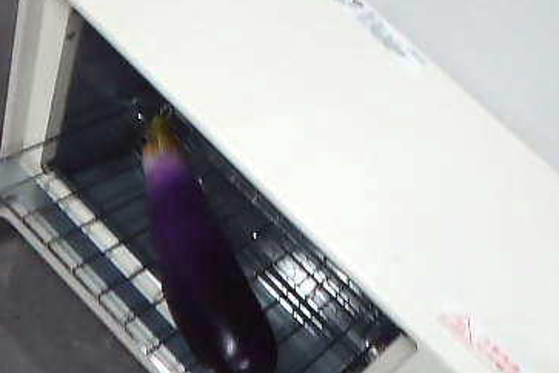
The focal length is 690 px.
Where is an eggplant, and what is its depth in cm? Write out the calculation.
Position in the image: (217, 313)
Edges: (161, 274), (227, 241)
Apparent size = sqrt((227 - 161)**2 + (274 - 241)**2) = 74 px
Actual size ~ 4.5 cm
Depth = focal length * actual size / apparent size = 690 * 4.5 / 74 = 42.0 cm
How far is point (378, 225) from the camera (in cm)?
36.4
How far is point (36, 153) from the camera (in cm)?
47.4
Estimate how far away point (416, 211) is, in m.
0.385
